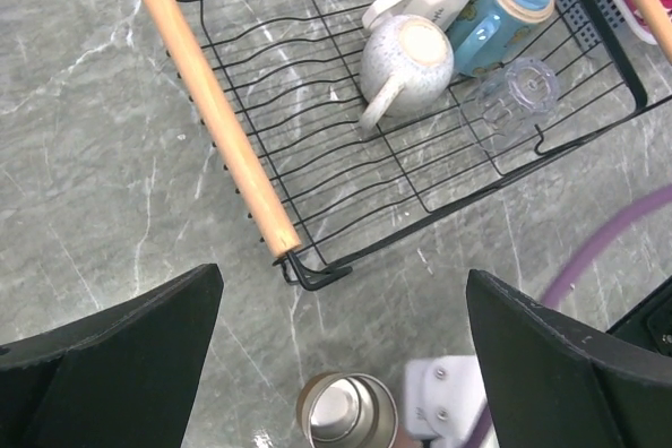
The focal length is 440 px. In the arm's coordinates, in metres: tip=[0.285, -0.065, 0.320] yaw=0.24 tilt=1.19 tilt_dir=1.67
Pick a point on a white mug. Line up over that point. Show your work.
White mug: at (405, 71)
Going straight down, the gripper lands at: (256, 326)
Gap right in the image ≈ 0.117 m
Gap up in the image ≈ 0.242 m
Image right, in the arm's axes = (cos(yaw), sin(yaw)) = (cos(0.24), sin(0.24)) = (0.971, 0.238)
Image up, in the arm's axes = (-sin(yaw), cos(yaw)) = (-0.238, 0.971)
Move = gap right × image right + gap up × image up = 0.117 × (0.971, 0.238) + 0.242 × (-0.238, 0.971) = (0.056, 0.263) m
Goal = tip + move = (0.285, -0.065) + (0.056, 0.263) = (0.341, 0.198) m
Length of the move = √(0.056² + 0.263²) = 0.269 m
Lined up already (within 0.02 m)? 0.269 ≥ 0.02, so no
